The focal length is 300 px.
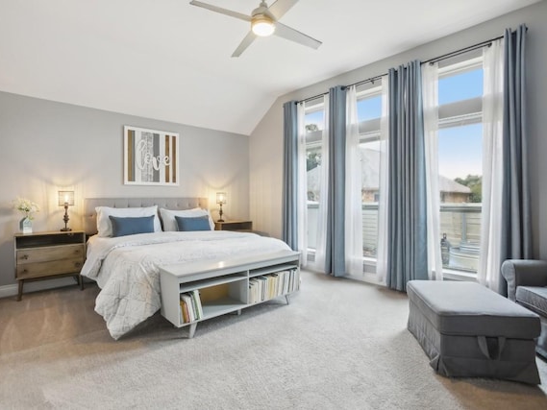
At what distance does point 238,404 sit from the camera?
1.76m

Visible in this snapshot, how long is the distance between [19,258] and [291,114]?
14.1 ft

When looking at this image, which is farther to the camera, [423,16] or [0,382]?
[423,16]

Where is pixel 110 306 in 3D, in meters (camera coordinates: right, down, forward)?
(-1.44, 0.90, 2.66)

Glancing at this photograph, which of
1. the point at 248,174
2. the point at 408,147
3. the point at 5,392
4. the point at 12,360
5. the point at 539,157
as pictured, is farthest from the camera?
the point at 248,174

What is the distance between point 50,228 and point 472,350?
4.85 meters

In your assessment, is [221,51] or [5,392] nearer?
[5,392]

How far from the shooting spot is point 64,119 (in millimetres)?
4198

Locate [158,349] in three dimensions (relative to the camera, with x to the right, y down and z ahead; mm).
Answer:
(-909, 1143, 2388)

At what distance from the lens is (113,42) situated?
12.2ft

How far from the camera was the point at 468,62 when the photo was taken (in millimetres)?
3496

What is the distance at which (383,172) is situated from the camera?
4091 millimetres

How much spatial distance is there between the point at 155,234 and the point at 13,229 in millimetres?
1767

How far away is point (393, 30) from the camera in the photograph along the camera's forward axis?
344 centimetres

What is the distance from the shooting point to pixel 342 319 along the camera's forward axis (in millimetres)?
3037

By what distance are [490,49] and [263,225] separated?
4.22m

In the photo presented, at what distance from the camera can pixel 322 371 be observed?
83.6 inches

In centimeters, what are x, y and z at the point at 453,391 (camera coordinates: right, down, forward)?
(111, 116, 190)

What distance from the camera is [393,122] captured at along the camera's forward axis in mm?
3954

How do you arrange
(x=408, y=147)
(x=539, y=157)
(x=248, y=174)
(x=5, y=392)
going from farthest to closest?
1. (x=248, y=174)
2. (x=408, y=147)
3. (x=539, y=157)
4. (x=5, y=392)

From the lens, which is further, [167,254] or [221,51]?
[221,51]

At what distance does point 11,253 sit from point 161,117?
9.20ft

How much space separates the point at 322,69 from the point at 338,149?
3.91ft
